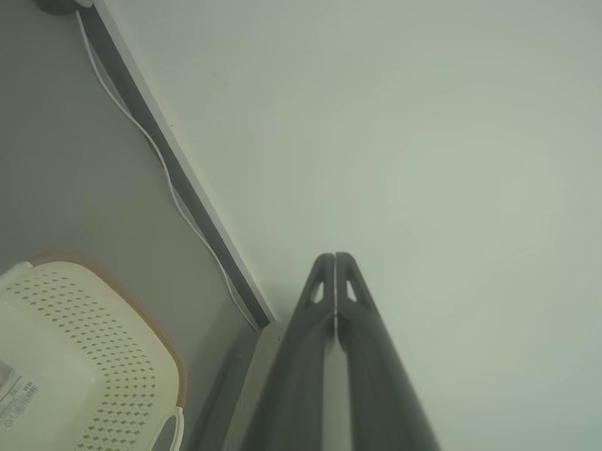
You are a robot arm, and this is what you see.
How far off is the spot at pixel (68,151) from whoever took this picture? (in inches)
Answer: About 21.7 in
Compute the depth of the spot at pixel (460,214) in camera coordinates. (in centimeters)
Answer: About 64.2 cm
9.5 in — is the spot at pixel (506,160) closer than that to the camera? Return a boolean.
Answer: False
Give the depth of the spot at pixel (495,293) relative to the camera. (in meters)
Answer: About 0.727 m
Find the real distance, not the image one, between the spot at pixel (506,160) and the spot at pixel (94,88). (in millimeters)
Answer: About 804 mm
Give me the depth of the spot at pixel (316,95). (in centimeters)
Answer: About 59.0 cm
